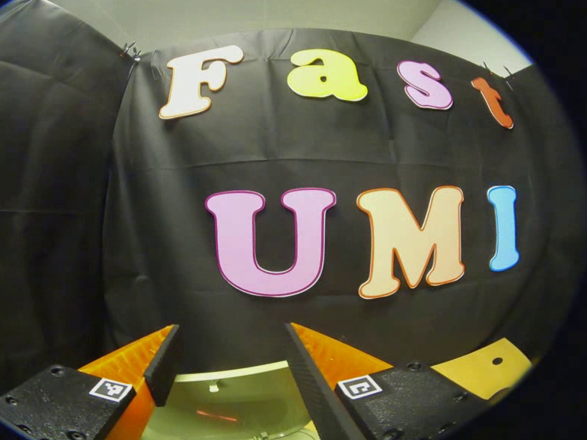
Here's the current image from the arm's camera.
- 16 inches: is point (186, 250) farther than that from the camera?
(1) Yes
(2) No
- 1
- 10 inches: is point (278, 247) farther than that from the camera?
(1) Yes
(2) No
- 1
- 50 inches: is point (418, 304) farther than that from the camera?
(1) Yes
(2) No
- 2
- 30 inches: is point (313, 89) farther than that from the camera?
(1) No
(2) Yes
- 1
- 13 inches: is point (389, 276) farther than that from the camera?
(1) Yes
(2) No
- 1
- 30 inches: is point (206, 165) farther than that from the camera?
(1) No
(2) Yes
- 1
